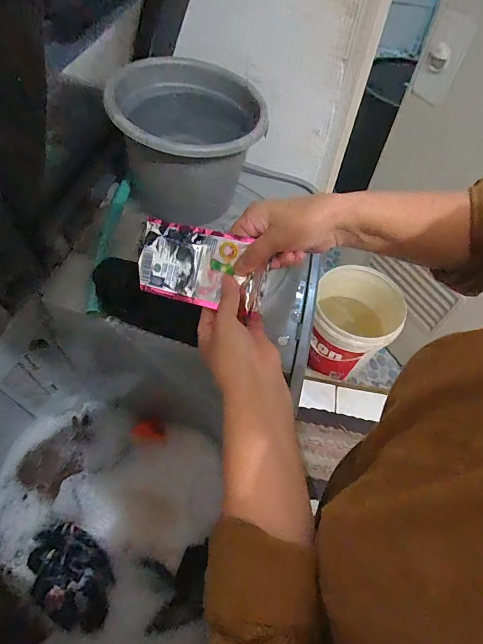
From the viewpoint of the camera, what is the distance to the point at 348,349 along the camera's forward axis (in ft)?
3.97

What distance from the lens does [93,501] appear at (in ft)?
1.98

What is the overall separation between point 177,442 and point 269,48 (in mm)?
634

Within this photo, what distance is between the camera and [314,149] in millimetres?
622

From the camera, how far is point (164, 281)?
0.37m

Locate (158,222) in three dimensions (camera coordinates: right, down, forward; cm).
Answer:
(-8.3, -9.9, 36.9)

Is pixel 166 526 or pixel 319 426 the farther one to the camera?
pixel 319 426

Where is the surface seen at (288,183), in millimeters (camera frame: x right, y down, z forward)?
(73, -218, 579)

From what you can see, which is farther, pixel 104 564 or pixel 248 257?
pixel 104 564

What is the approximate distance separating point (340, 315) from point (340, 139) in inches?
33.44

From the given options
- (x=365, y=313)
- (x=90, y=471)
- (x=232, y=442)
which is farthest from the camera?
(x=365, y=313)

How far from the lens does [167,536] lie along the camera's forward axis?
0.59m

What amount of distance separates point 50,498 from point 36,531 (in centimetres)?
4.8

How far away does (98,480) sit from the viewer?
623 millimetres

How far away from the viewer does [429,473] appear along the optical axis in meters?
0.20

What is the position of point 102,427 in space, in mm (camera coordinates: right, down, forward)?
(-251, 191, 667)

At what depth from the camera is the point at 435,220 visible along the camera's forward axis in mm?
316

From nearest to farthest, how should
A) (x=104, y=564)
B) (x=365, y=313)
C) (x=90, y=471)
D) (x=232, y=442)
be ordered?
1. (x=232, y=442)
2. (x=104, y=564)
3. (x=90, y=471)
4. (x=365, y=313)

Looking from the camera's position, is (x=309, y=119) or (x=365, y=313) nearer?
(x=309, y=119)

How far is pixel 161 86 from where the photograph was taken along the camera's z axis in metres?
0.48

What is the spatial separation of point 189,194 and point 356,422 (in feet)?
3.30

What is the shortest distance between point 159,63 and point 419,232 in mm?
384

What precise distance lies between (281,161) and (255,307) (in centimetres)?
40.8
